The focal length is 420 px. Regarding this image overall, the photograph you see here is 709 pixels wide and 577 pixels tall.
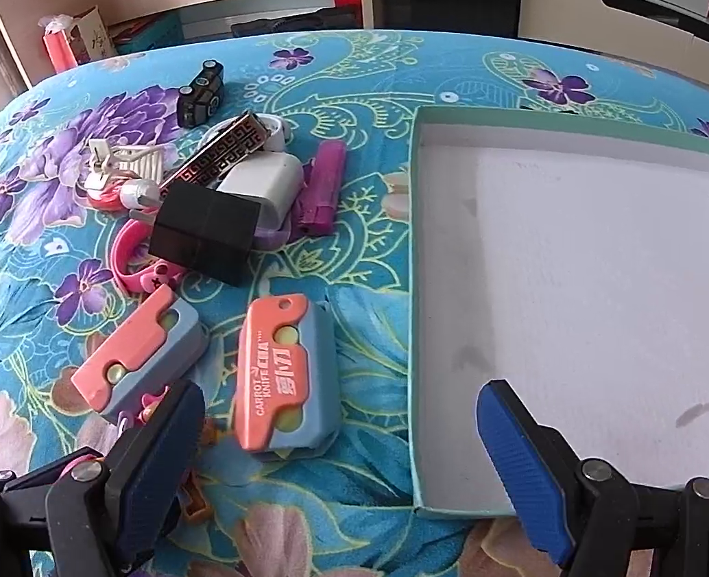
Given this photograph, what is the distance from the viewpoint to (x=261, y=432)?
0.492 ft

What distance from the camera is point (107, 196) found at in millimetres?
242

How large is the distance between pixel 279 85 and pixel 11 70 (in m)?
1.482

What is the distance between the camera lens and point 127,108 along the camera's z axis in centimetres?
34.9

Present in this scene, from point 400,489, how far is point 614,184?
0.766 ft

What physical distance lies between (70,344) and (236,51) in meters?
0.343

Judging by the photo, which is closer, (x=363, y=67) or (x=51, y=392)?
(x=51, y=392)

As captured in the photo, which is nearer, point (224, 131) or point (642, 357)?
point (642, 357)

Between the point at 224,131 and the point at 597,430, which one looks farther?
the point at 224,131

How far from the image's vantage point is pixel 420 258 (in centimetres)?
21.2

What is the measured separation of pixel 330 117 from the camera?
0.300 m

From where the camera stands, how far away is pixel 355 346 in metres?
0.192

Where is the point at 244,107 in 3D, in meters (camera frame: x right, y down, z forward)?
(-0.091, -0.150, 0.318)

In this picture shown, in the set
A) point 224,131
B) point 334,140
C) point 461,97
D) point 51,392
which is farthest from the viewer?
point 461,97

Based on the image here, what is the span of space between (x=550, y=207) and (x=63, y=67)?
1566 millimetres

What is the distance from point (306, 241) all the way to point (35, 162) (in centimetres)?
31.1

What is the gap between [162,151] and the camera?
265 millimetres

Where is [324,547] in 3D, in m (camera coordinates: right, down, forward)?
(-0.010, 0.100, 0.140)

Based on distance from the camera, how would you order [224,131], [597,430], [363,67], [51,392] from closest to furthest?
[597,430], [51,392], [224,131], [363,67]

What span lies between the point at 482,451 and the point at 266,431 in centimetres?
8.7

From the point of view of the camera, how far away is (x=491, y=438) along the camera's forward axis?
105mm

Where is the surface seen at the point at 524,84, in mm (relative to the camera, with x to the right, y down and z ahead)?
(149, -175, 313)

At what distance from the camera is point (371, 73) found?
0.330 meters
